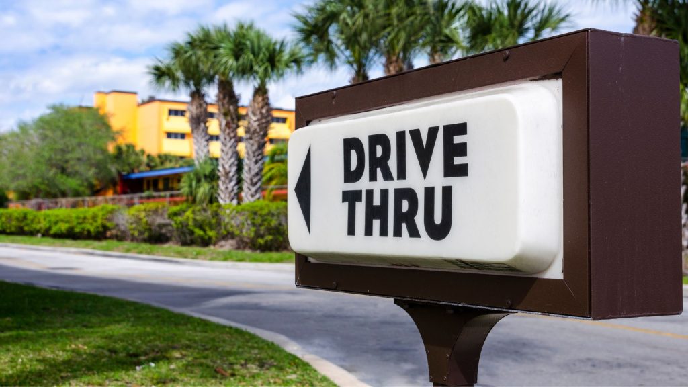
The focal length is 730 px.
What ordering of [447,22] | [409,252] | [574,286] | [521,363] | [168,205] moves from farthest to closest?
[168,205], [447,22], [521,363], [409,252], [574,286]

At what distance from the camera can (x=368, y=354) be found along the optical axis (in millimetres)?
7488

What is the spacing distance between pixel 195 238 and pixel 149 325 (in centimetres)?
1902

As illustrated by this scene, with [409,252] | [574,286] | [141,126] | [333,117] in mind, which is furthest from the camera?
[141,126]

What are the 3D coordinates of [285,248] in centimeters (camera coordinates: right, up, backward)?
(-190, -179, -2355)

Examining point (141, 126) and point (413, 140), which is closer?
point (413, 140)

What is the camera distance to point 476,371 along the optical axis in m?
2.10

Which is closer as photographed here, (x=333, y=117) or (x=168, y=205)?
(x=333, y=117)

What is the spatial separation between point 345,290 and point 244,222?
72.1 ft

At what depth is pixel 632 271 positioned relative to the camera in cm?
153

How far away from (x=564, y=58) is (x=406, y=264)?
640mm

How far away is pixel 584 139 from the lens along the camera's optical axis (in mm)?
1482

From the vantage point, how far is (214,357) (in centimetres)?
638

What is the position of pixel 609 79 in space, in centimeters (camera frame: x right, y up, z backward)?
(55, 24, -151)

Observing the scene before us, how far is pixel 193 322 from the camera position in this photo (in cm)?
846

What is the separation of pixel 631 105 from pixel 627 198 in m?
0.20

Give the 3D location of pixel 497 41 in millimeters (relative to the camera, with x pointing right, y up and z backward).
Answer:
(4110, 4074, -19516)

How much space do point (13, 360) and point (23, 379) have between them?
0.68 metres

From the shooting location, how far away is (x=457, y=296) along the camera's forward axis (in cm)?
176

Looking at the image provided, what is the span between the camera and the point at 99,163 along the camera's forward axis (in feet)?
175

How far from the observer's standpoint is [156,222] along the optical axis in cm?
2808

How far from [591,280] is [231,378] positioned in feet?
15.0

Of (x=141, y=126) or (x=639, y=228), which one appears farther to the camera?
(x=141, y=126)
